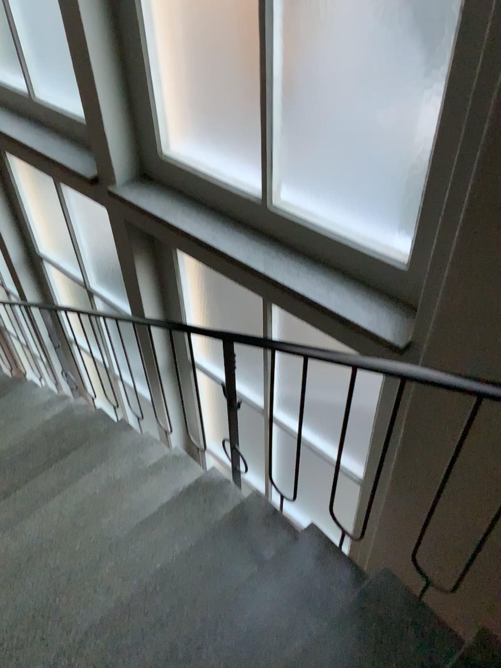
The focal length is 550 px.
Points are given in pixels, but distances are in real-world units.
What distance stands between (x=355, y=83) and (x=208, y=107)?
2.24ft

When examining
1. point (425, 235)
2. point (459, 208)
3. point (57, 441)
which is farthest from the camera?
point (57, 441)

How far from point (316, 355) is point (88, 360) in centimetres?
249

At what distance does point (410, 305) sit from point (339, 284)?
26 centimetres

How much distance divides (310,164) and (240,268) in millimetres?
472

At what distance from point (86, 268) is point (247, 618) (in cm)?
271

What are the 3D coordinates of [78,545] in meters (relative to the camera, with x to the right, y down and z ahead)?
(-0.78, 1.00, 2.53)

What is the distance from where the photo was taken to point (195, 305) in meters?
2.87

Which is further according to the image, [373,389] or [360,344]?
[373,389]

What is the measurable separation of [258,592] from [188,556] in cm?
40

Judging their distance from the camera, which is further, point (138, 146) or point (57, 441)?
point (57, 441)

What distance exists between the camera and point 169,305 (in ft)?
9.74

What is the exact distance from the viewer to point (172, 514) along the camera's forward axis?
249 centimetres

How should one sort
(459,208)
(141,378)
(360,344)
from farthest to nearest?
(141,378), (360,344), (459,208)

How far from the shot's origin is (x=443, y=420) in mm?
1670

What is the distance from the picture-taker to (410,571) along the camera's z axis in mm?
2188

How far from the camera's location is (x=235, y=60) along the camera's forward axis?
5.98 feet

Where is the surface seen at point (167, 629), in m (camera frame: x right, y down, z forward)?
(-0.28, 1.03, 1.89)

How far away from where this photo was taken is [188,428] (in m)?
2.92

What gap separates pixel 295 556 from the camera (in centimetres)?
196

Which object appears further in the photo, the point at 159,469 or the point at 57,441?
the point at 57,441

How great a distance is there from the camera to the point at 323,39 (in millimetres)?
1568

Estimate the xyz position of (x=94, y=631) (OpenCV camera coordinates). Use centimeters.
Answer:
(-56, 110, 201)
